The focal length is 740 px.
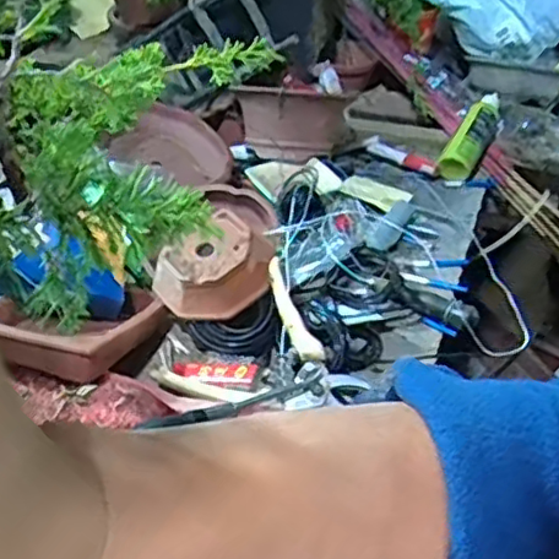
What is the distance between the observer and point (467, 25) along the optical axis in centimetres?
97.3

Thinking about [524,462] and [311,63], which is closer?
[524,462]

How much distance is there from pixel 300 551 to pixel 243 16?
29.46 inches

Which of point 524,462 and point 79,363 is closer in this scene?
point 524,462

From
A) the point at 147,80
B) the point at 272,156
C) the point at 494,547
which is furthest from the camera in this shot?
the point at 272,156

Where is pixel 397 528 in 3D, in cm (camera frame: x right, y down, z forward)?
(3.6, 7.5, 21.9)

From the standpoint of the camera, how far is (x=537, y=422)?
0.823 ft

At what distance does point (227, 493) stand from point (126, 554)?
32 mm

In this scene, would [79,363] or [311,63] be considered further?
[311,63]

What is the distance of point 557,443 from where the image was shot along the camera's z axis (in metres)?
0.25

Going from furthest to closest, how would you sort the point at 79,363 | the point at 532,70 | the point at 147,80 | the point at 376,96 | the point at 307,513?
the point at 376,96 > the point at 532,70 > the point at 79,363 > the point at 147,80 > the point at 307,513

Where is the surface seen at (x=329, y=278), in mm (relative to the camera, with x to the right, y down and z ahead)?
(45, 0, 678)

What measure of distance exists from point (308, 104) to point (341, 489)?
626 mm

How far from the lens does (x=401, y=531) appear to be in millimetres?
220

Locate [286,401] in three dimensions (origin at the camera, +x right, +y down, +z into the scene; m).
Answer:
(0.005, 0.093, 0.560)

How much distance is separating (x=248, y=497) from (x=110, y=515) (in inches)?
1.56

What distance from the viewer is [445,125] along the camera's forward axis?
93.7 centimetres

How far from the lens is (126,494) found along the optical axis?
0.18 m

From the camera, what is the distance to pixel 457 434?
23.8 centimetres

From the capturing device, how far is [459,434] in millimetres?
237

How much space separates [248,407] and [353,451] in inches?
12.73

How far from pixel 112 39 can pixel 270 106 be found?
472 mm

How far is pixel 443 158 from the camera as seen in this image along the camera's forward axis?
0.85 m
